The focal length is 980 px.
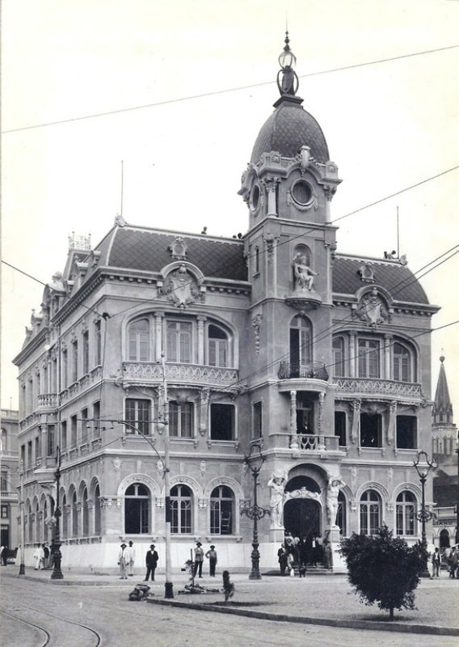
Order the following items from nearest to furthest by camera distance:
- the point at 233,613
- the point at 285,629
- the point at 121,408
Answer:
1. the point at 285,629
2. the point at 233,613
3. the point at 121,408

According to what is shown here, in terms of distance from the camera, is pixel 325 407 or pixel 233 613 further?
pixel 325 407

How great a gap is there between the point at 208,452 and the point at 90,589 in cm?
1586

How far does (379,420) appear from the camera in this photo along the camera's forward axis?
57594mm

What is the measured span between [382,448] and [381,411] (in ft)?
7.13

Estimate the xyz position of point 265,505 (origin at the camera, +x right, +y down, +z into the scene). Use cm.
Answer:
(188, 951, 5094)

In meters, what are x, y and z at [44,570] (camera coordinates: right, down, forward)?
(-10.77, 14.40, 56.94)

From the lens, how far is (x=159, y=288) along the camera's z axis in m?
52.2

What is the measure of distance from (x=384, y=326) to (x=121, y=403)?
16.9m

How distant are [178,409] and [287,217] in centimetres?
1212

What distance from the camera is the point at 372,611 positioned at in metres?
24.4

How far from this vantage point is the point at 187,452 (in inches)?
2056

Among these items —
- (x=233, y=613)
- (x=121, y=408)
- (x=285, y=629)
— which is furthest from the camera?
(x=121, y=408)

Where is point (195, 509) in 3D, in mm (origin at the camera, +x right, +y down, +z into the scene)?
(-1822, 9841, 51781)

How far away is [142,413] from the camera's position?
51.8m

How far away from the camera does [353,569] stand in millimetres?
22500

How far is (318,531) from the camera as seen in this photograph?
5184cm

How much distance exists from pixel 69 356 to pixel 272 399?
13998mm

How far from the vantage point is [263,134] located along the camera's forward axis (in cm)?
5566

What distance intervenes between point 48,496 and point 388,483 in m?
21.2

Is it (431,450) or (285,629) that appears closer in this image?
(285,629)

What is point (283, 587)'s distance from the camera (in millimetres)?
36469
